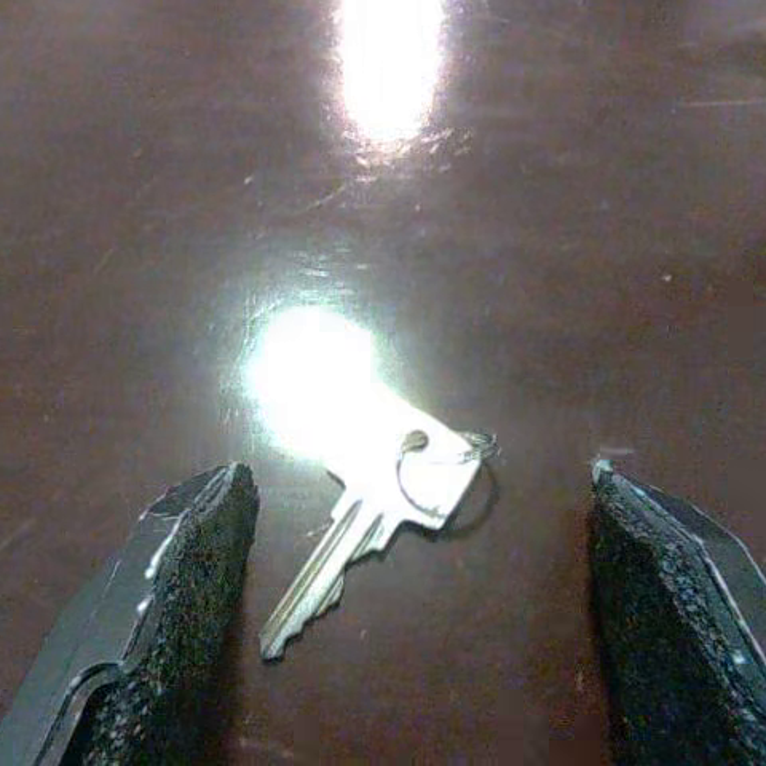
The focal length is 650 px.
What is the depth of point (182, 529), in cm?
8.5
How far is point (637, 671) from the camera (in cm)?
8.5
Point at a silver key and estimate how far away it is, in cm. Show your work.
Pixel: (374, 469)
Edges: (280, 655), (433, 418)
Size in pixels = √((433 − 280)² + (655 − 418)²) = 282 px
Actual size ≈ 5.0 cm
Distance = focal length × actual size ÷ size in pixels = 650 × 5.0 ÷ 282 = 11.5 cm
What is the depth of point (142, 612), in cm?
7.2
